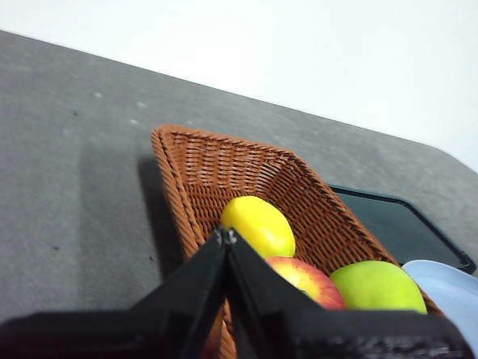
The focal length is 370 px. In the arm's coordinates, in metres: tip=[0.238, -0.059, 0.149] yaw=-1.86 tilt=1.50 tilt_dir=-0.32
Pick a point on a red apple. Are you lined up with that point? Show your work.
Red apple: pixel (306, 281)
Where the gripper would land if lowered vertically: below the picture
Error right in the picture ≈ 0.076 m
Error up in the picture ≈ 0.079 m
Picture right, in the arm's axes = (cos(yaw), sin(yaw)) = (cos(-1.86), sin(-1.86)) = (-0.285, -0.958)
Picture up, in the arm's axes = (-sin(yaw), cos(yaw)) = (0.958, -0.285)
Move = error right × picture right + error up × picture up = 0.076 × (-0.285, -0.958) + 0.079 × (0.958, -0.285) = (0.054, -0.095) m
Goal = tip + move = (0.238, -0.059) + (0.054, -0.095) = (0.292, -0.154) m
Distance to move = √(0.054² + (-0.095)²) = 0.109 m
Lined up (within 0.02 m)? 0.109 ≥ 0.02, so no
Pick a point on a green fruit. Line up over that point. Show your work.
Green fruit: pixel (377, 285)
Where the gripper would land if lowered vertically: below the picture
Error right in the picture ≈ 0.131 m
Error up in the picture ≈ 0.092 m
Picture right, in the arm's axes = (cos(yaw), sin(yaw)) = (cos(-1.86), sin(-1.86)) = (-0.285, -0.958)
Picture up, in the arm's axes = (-sin(yaw), cos(yaw)) = (0.958, -0.285)
Move = error right × picture right + error up × picture up = 0.131 × (-0.285, -0.958) + 0.092 × (0.958, -0.285) = (0.051, -0.152) m
Goal = tip + move = (0.238, -0.059) + (0.051, -0.152) = (0.289, -0.211) m
Distance to move = √(0.051² + (-0.152)²) = 0.160 m
Lined up already (within 0.02 m)? 0.160 ≥ 0.02, so no
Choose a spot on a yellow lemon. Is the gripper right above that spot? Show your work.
Yellow lemon: pixel (258, 223)
Where the gripper would land if lowered vertically: below the picture
Error right in the picture ≈ 0.057 m
Error up in the picture ≈ 0.154 m
Picture right, in the arm's axes = (cos(yaw), sin(yaw)) = (cos(-1.86), sin(-1.86)) = (-0.285, -0.958)
Picture up, in the arm's axes = (-sin(yaw), cos(yaw)) = (0.958, -0.285)
Move = error right × picture right + error up × picture up = 0.057 × (-0.285, -0.958) + 0.154 × (0.958, -0.285) = (0.131, -0.098) m
Goal = tip + move = (0.238, -0.059) + (0.131, -0.098) = (0.369, -0.157) m
Distance to move = √(0.131² + (-0.098)²) = 0.164 m
Lined up (within 0.02 m)? 0.164 ≥ 0.02, so no
